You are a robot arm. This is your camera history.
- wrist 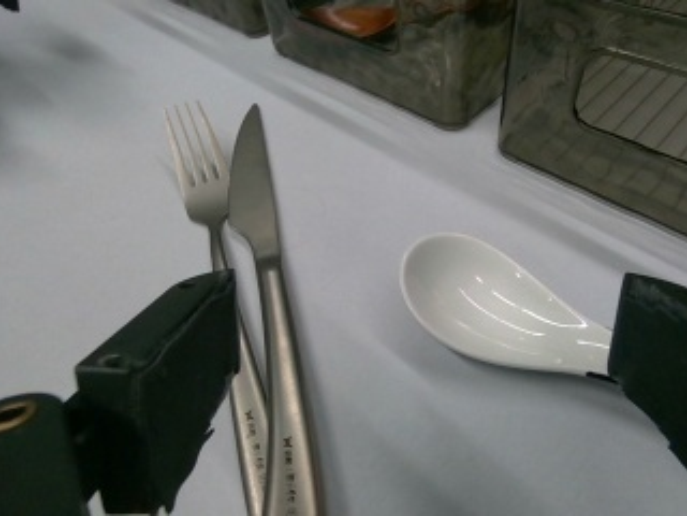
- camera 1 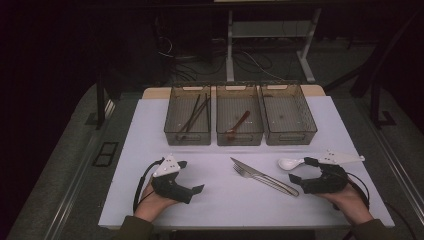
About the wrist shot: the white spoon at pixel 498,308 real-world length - 7 cm
